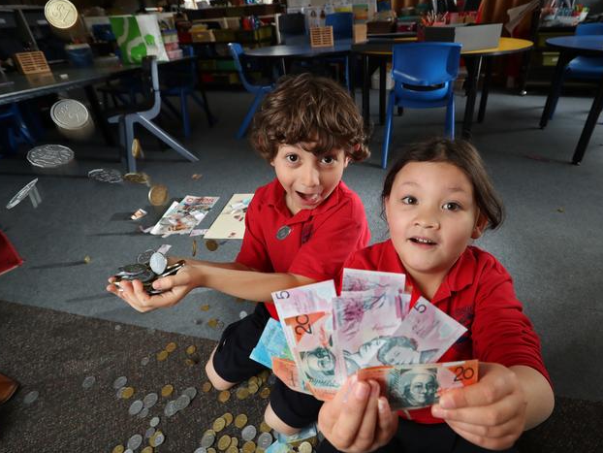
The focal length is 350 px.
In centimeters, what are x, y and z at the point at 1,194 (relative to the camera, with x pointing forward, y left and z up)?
(262, 222, 24)

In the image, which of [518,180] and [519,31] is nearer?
[518,180]

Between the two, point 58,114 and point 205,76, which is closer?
point 58,114

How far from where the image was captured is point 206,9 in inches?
210

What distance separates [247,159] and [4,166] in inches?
86.0

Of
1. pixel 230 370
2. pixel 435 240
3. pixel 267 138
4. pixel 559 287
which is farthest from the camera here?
pixel 559 287

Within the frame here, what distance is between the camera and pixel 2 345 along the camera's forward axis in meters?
1.42

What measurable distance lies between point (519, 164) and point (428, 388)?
257cm

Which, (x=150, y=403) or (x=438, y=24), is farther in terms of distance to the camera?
(x=438, y=24)

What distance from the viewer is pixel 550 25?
3.59 meters

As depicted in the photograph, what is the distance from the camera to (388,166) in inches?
104

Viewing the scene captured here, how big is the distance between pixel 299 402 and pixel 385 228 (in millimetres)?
1173

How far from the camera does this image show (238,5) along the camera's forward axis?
5297 millimetres

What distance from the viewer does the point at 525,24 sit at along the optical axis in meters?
3.92

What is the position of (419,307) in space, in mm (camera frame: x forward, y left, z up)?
(458, -155, -107)

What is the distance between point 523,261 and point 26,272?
8.12 feet

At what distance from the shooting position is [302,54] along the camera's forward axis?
2.73 m

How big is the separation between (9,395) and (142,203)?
4.73ft

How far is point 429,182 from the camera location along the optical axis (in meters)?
0.67

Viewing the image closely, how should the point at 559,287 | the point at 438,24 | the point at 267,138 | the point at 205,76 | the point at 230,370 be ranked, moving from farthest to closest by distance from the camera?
the point at 205,76
the point at 438,24
the point at 559,287
the point at 230,370
the point at 267,138

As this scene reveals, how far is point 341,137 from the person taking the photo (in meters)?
0.88

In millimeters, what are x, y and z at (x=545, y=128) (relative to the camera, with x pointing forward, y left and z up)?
(3027, -2136, 857)

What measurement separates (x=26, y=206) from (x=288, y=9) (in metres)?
4.20
